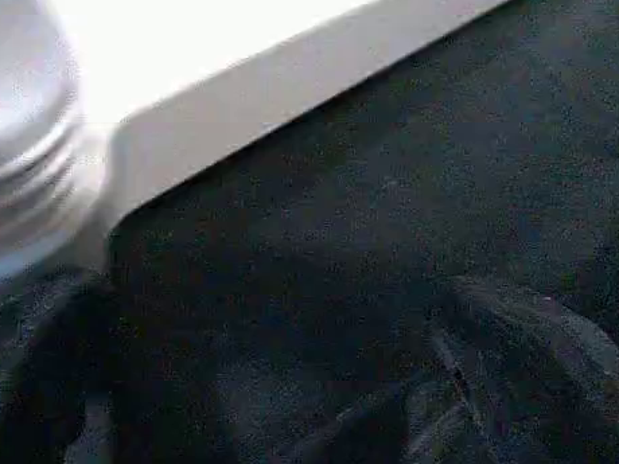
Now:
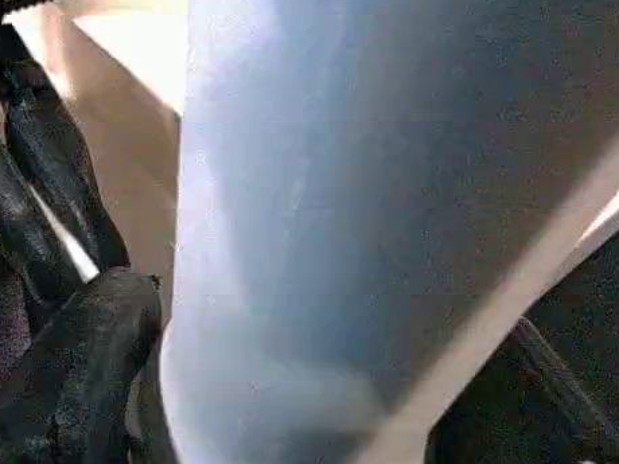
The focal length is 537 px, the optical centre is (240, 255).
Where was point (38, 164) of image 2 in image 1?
out of view
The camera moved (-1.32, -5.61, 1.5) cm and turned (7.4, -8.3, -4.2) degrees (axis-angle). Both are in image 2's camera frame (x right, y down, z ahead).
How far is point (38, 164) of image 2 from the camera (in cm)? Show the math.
In image 1: out of view, so can't triangulate
Estimated depth ~ 14.2 cm
